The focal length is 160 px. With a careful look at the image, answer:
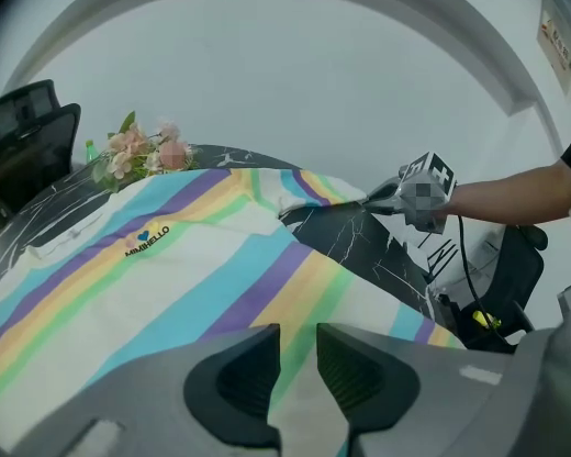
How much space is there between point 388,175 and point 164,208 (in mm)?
792

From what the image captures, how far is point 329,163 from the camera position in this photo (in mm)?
666

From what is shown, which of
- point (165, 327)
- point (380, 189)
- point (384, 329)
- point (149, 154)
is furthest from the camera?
point (380, 189)

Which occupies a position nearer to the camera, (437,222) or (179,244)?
(179,244)

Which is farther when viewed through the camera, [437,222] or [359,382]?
[437,222]

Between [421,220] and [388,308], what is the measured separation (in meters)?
0.217

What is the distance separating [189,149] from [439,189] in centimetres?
44.0

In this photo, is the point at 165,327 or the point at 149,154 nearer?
the point at 165,327

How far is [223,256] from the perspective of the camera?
15.7cm

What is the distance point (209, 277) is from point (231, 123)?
0.688 metres

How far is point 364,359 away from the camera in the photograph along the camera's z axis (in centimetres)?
5.9

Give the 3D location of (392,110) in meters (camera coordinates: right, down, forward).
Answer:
(0.395, -0.459, 0.494)

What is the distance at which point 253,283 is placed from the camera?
14.6 cm

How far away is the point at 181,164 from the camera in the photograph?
0.794 ft

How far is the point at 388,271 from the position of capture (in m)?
0.201

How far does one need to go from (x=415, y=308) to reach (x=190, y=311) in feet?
0.818

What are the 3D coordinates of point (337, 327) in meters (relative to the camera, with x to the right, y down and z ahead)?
(0.034, 0.065, 0.094)

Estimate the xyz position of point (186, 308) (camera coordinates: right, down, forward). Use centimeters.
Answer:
(-8.1, 6.3, 11.5)

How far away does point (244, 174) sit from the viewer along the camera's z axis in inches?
9.56

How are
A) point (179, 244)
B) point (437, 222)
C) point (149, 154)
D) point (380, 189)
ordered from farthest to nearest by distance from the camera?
point (380, 189), point (437, 222), point (149, 154), point (179, 244)

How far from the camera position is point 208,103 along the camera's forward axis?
0.568 m

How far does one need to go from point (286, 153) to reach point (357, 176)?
12.66 inches

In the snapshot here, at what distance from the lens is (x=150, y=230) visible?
0.162 m
